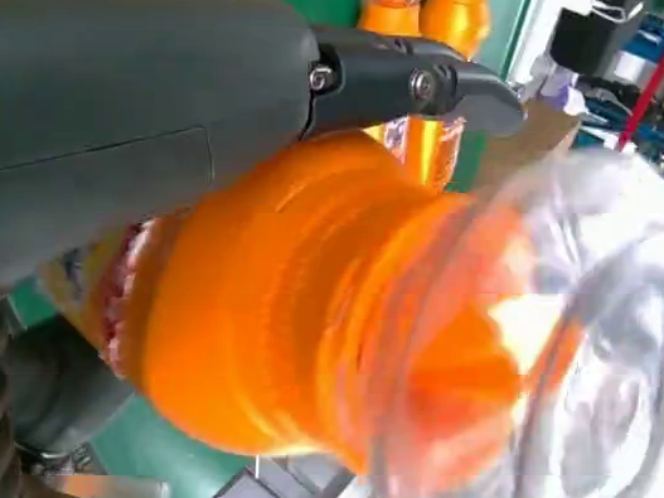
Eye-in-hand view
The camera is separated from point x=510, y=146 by 91.5 cm.
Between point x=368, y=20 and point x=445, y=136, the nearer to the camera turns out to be point x=368, y=20.
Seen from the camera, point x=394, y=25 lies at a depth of 44.0 cm.
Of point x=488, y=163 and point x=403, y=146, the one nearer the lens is point x=403, y=146.
